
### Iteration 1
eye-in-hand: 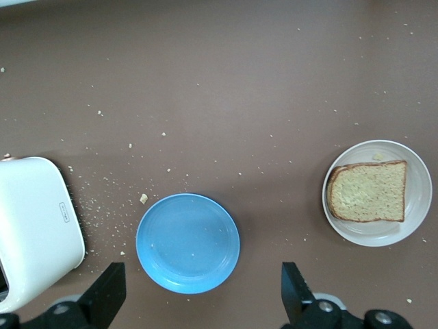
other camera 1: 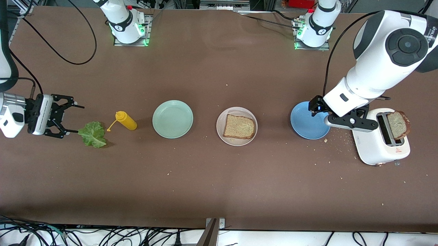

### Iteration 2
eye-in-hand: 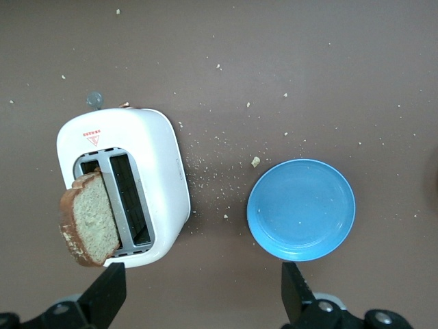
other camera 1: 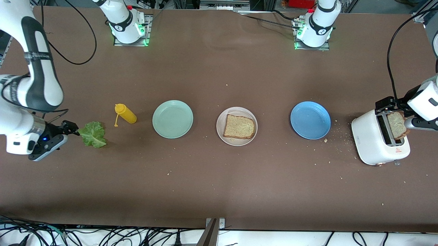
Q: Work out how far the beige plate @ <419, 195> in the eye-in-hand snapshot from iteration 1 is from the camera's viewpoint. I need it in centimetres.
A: 48.8

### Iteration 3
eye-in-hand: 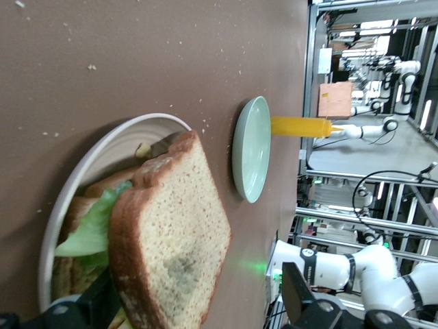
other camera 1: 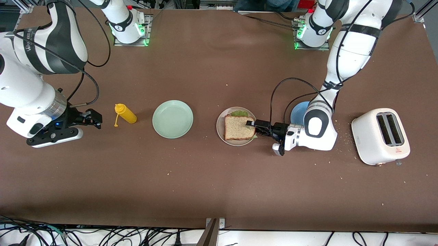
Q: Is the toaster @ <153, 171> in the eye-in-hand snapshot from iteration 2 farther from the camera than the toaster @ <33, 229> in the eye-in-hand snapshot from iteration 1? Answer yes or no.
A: no
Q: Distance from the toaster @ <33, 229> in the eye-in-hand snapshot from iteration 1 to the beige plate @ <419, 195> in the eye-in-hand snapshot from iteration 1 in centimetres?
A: 66.3
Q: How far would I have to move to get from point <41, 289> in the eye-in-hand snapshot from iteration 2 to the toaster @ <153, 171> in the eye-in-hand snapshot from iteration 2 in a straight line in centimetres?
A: 45.5
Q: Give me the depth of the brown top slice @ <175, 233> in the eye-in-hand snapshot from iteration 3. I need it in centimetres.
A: 16.3
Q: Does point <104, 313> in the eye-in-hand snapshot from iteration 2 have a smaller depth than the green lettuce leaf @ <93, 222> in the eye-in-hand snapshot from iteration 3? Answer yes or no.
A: yes
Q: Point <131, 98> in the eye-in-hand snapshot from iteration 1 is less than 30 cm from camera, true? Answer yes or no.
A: no
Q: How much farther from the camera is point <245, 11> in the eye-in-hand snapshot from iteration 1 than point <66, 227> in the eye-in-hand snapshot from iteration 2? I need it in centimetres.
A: 19.2
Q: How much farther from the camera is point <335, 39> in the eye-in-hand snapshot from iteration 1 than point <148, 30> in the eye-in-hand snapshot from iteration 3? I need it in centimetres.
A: 24.9
